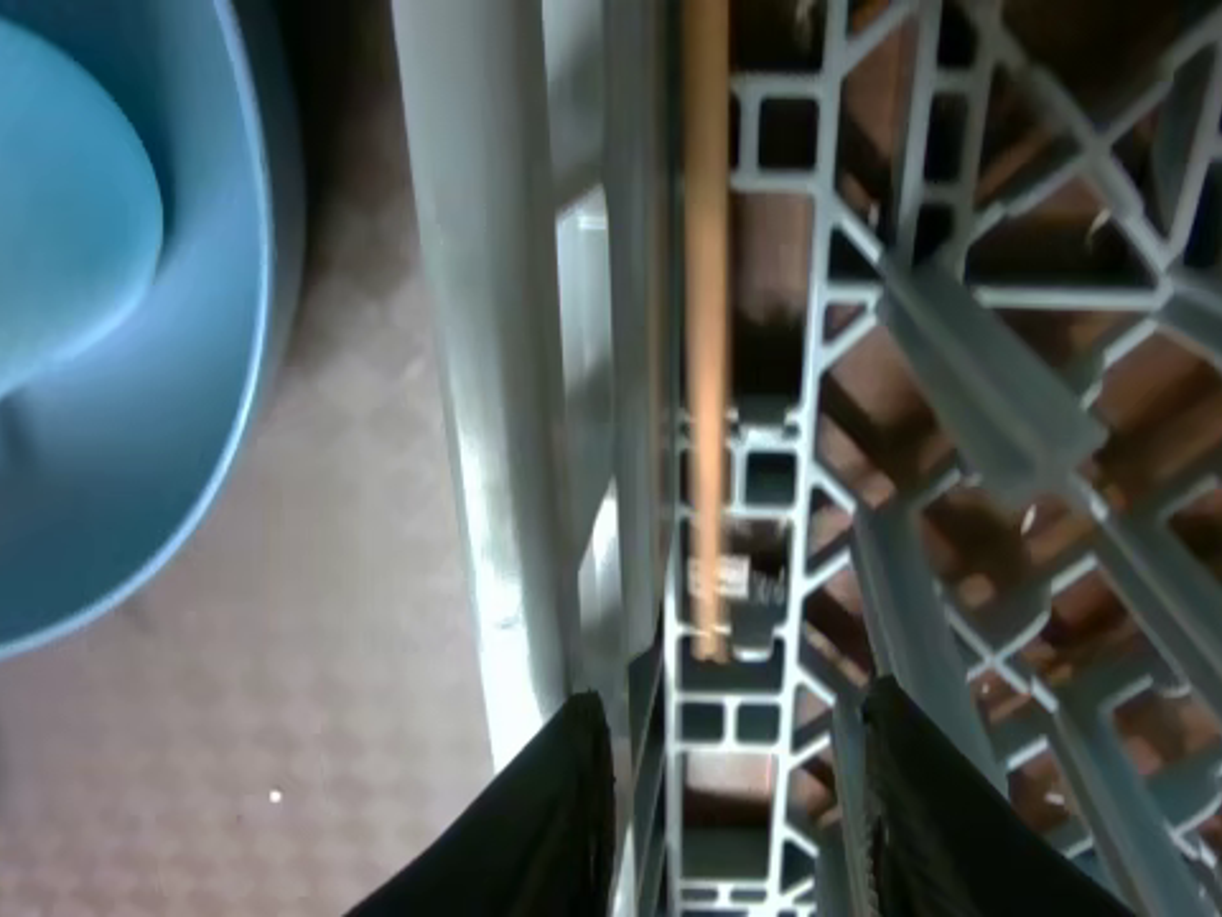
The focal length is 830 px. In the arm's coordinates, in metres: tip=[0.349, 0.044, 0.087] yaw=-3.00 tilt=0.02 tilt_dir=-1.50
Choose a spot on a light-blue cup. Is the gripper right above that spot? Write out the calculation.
Light-blue cup: pixel (39, 220)
Where the gripper would land: (719, 468)
Error right in the picture ≈ -0.106 m
Error up in the picture ≈ 0.052 m
Picture right, in the arm's axes = (cos(yaw), sin(yaw)) = (cos(-3.00), sin(-3.00)) = (-0.990, -0.141)
Picture up, in the arm's axes = (-sin(yaw), cos(yaw)) = (0.141, -0.990)
Move = error right × picture right + error up × picture up = -0.106 × (-0.990, -0.141) + 0.052 × (0.141, -0.990) = (0.112, -0.037) m
Target = tip + move = (0.349, 0.044) + (0.112, -0.037) = (0.461, 0.007) m
Distance to move = √(0.112² + (-0.037)²) = 0.118 m
Lined up (within 0.02 m)? 0.118 ≥ 0.02, so no
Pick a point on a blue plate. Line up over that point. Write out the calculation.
Blue plate: pixel (67, 487)
Where the gripper would land: (719, 468)
Error right in the picture ≈ -0.137 m
Error up in the picture ≈ -0.005 m
Picture right, in the arm's axes = (cos(yaw), sin(yaw)) = (cos(-3.00), sin(-3.00)) = (-0.990, -0.141)
Picture up, in the arm's axes = (-sin(yaw), cos(yaw)) = (0.141, -0.990)
Move = error right × picture right + error up × picture up = -0.137 × (-0.990, -0.141) + (-0.005) × (0.141, -0.990) = (0.135, 0.024) m
Target = tip + move = (0.349, 0.044) + (0.135, 0.024) = (0.484, 0.068) m
Distance to move = √(0.135² + 0.024²) = 0.137 m
Lined up before the move (within 0.02 m)? 0.137 ≥ 0.02, so no
